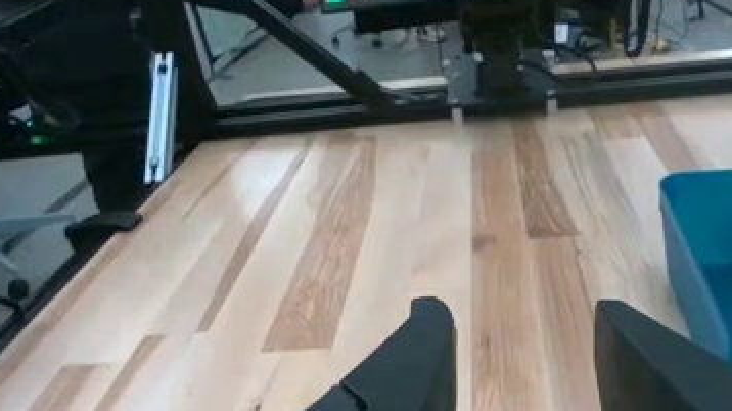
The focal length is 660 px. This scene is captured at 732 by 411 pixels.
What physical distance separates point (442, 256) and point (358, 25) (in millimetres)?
833

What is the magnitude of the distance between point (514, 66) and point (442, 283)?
362 mm

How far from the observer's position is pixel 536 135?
0.68m

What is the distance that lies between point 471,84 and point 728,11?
4.47 meters

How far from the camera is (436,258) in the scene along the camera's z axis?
0.50m

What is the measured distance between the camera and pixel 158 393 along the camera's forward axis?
41.2 centimetres

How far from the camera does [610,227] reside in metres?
0.49

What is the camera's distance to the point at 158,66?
0.77m

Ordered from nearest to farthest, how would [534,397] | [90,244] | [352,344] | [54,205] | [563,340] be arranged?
1. [534,397]
2. [563,340]
3. [352,344]
4. [90,244]
5. [54,205]

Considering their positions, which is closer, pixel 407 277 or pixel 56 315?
pixel 407 277

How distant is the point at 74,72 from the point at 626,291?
703 millimetres

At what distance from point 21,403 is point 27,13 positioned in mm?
548

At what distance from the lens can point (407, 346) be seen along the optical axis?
86 mm

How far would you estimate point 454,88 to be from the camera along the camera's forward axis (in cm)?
77.7

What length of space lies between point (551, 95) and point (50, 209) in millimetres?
2551

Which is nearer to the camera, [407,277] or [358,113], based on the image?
[407,277]

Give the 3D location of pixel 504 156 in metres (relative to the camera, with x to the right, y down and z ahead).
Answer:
(0.138, -0.049, 0.646)

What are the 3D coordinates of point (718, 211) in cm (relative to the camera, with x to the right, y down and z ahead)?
(23.1, 0.4, 40.5)

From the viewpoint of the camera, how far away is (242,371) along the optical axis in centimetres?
41.7

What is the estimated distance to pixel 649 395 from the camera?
0.254 feet

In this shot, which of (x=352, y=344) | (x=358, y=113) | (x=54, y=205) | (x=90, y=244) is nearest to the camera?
(x=352, y=344)

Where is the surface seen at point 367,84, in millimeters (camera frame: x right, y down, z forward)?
(4, -139, 773)

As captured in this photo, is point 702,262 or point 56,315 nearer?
point 702,262
